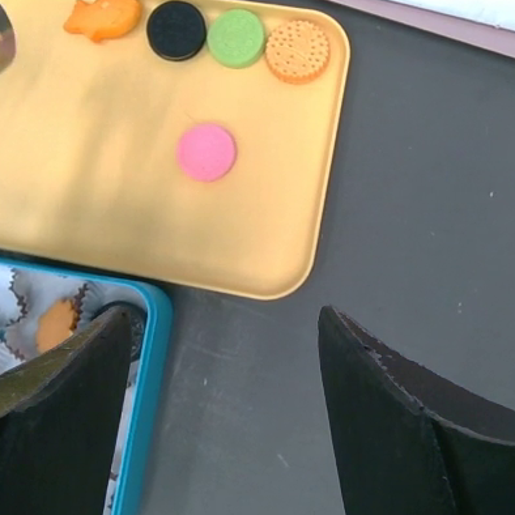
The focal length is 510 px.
**After mirroring the image left-to-right, which would appear higher, the orange cookie at pixel (x=298, y=42) or the pink cookie at pixel (x=205, y=153)?
A: the pink cookie B: the orange cookie**
B

**The gripper is over the black cookie at pixel (x=177, y=29) and must go to the orange cookie at pixel (x=298, y=42). Which way across the image should it move, right or left?
A: left B: right**
B

**If the image is rotated 180 degrees, which side of the pink cookie at pixel (x=205, y=153) does the orange cookie at pixel (x=298, y=42) end up on: left or right?
A: right B: left**
B

